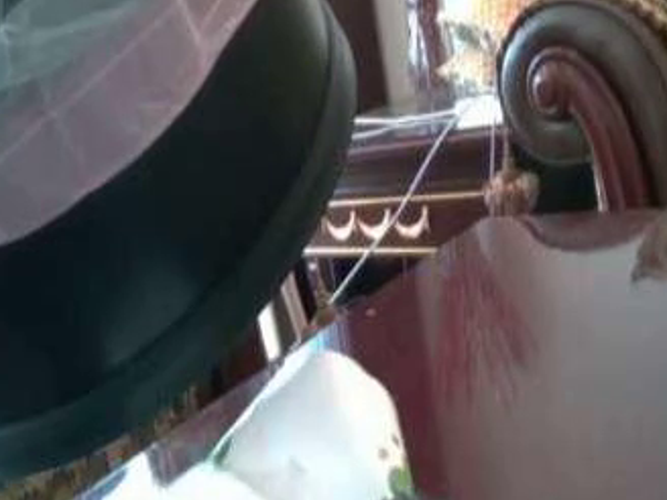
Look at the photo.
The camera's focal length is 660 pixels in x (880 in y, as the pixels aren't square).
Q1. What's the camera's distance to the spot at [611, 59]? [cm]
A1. ~99.8 cm.

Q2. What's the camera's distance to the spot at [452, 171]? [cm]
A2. ~135.1 cm.

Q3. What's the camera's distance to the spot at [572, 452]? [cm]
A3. ~29.3 cm.

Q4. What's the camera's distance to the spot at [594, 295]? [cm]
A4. ~43.7 cm.

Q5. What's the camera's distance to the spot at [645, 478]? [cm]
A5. ~26.3 cm.

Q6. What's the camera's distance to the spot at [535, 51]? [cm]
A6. ~107.9 cm.

